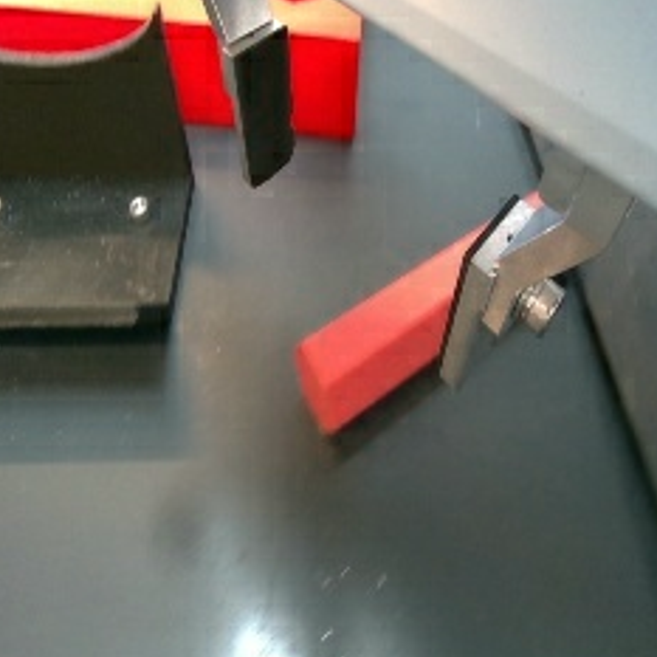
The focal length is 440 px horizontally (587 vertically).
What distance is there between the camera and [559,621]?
155 mm

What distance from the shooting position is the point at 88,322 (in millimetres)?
167

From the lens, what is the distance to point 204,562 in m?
0.162

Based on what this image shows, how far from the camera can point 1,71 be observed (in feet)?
0.687

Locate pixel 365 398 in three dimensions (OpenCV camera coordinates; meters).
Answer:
(0.015, 0.021, 0.175)

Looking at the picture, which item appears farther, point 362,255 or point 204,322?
point 362,255

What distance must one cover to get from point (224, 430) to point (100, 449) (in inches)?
2.00

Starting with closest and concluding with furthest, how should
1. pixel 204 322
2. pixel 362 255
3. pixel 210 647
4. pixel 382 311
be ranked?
pixel 210 647 < pixel 382 311 < pixel 204 322 < pixel 362 255

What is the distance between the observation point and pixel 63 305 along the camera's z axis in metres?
0.206

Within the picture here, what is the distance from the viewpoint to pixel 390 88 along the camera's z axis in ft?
1.009

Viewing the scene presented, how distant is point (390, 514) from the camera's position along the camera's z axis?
17.2 cm

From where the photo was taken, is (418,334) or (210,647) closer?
(210,647)

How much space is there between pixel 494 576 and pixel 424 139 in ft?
0.658

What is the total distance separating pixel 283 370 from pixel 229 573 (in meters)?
0.068

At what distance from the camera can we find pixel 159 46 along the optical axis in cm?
20.5

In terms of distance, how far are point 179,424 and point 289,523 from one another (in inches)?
2.27

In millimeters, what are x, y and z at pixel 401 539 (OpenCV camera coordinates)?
(28, 61, 168)

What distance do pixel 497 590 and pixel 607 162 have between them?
13.5cm

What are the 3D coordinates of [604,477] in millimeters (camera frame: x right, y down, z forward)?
(115, 47, 181)

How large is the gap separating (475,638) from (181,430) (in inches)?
5.06

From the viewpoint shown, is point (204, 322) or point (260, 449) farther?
point (204, 322)

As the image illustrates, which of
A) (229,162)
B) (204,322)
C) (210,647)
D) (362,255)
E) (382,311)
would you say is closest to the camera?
(210,647)

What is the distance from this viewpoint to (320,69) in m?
0.253
